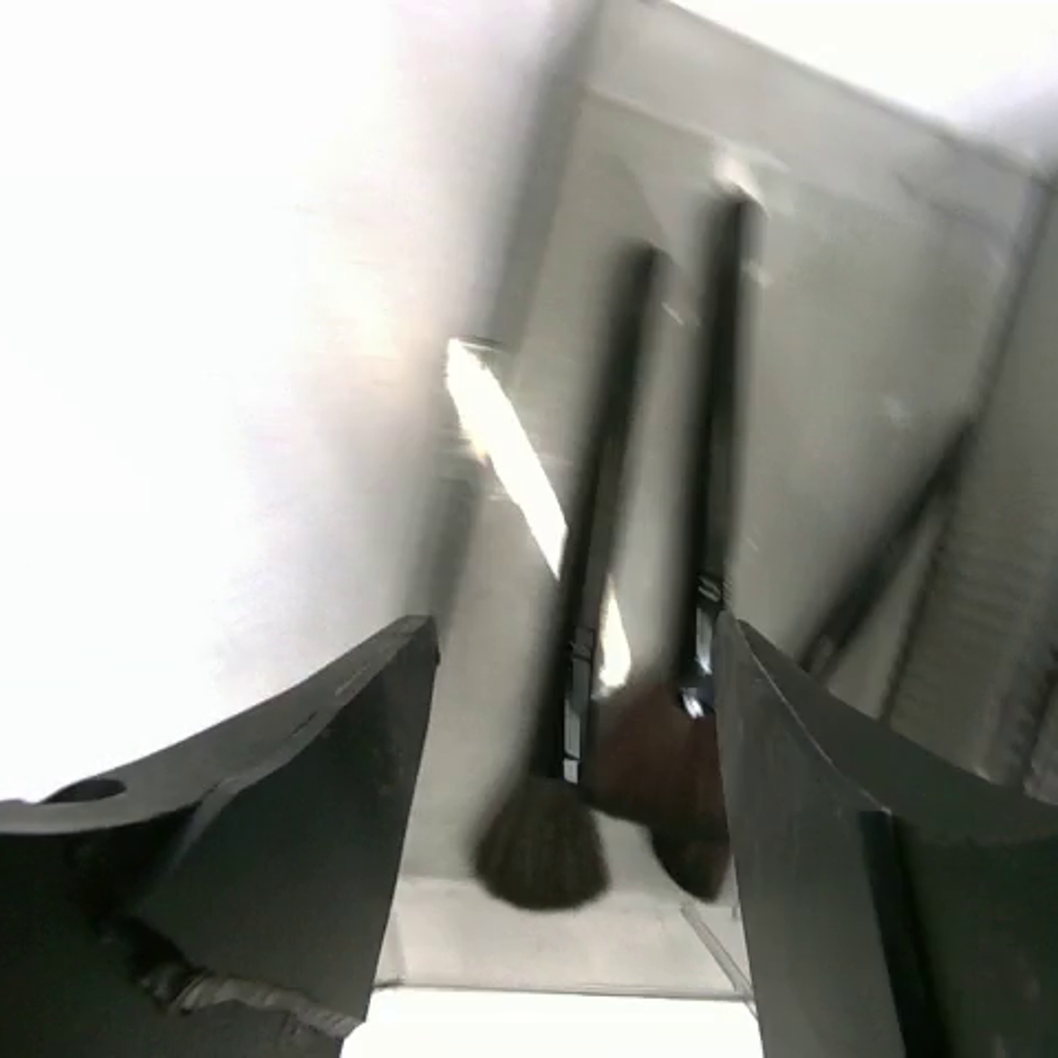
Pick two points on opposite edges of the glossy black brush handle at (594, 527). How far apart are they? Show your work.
True span ≈ 16.1 cm
Edges: (556, 777), (637, 245)
Span in pixels = √((637 - 556)² + (777 - 245)²) = 538 px
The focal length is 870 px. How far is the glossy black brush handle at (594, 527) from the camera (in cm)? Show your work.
Depth = focal length × true span / span in pixels = 870 × 16.1 / 538 = 26.0 cm
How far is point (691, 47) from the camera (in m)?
0.252
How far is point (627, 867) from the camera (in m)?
0.280
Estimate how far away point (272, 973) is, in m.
0.080
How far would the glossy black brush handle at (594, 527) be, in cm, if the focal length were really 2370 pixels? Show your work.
Depth = focal length × true span / span in pixels = 2370 × 16.1 / 538 = 70.9 cm
